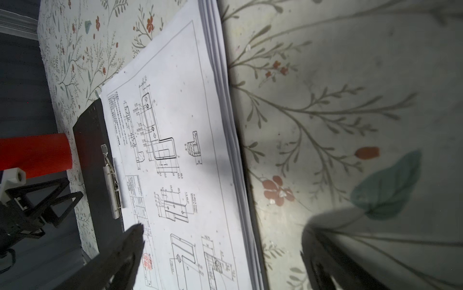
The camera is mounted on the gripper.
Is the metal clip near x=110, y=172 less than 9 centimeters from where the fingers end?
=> No
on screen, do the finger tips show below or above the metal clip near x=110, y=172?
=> Below
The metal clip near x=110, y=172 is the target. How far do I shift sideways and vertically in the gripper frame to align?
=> 16.9 centimeters left / 6.2 centimeters down
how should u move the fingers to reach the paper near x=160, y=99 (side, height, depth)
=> 5.8 centimeters left / 5.2 centimeters up / 9.4 centimeters forward
